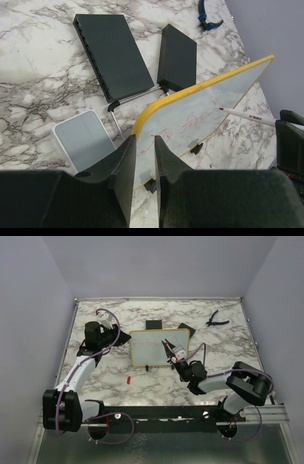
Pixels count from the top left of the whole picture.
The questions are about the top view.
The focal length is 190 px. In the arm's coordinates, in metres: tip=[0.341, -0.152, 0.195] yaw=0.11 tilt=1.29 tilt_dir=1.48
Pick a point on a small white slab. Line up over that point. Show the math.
Small white slab: pixel (83, 137)
Where the gripper would land: (88, 159)
Error right in the image ≈ -0.012 m
Error up in the image ≈ 0.030 m
Image right, in the arm's axes = (cos(yaw), sin(yaw)) = (cos(0.11), sin(0.11)) = (0.994, 0.110)
Image up, in the arm's axes = (-sin(yaw), cos(yaw)) = (-0.110, 0.994)
Move = error right · image right + error up · image up = -0.012 · (0.994, 0.110) + 0.030 · (-0.110, 0.994) = (-0.015, 0.028) m
Goal = tip + move = (0.341, -0.152) + (-0.015, 0.028) = (0.326, -0.124) m
Length of the move = √((-0.015)² + 0.028²) = 0.032 m
Lined up already (within 0.02 m)? 0.032 ≥ 0.02, so no
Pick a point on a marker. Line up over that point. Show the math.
Marker: pixel (247, 115)
Where the gripper would land: (88, 159)
Error right in the image ≈ 0.161 m
Error up in the image ≈ 0.053 m
Image right, in the arm's axes = (cos(yaw), sin(yaw)) = (cos(0.11), sin(0.11)) = (0.994, 0.110)
Image up, in the arm's axes = (-sin(yaw), cos(yaw)) = (-0.110, 0.994)
Move = error right · image right + error up · image up = 0.161 · (0.994, 0.110) + 0.053 · (-0.110, 0.994) = (0.154, 0.070) m
Goal = tip + move = (0.341, -0.152) + (0.154, 0.070) = (0.495, -0.082) m
Length of the move = √(0.154² + 0.070²) = 0.169 m
Lined up already (within 0.02 m)? 0.169 ≥ 0.02, so no
